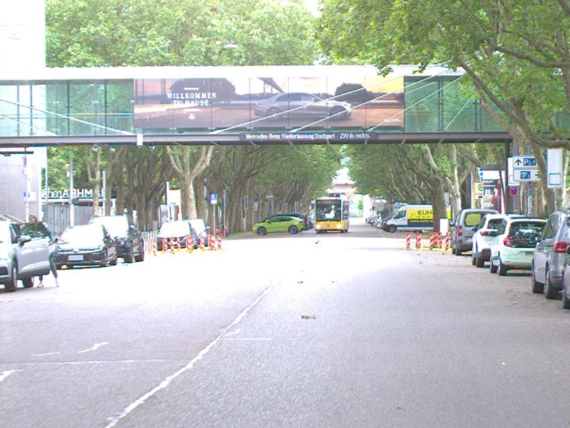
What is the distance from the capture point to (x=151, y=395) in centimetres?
1736

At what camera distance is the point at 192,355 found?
2224 cm

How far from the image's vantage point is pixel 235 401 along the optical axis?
16.8 metres

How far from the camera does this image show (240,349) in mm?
23091

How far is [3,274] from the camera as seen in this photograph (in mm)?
44015

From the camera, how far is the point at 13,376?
1979 cm

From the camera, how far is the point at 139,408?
16.1m

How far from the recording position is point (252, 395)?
17.3 m
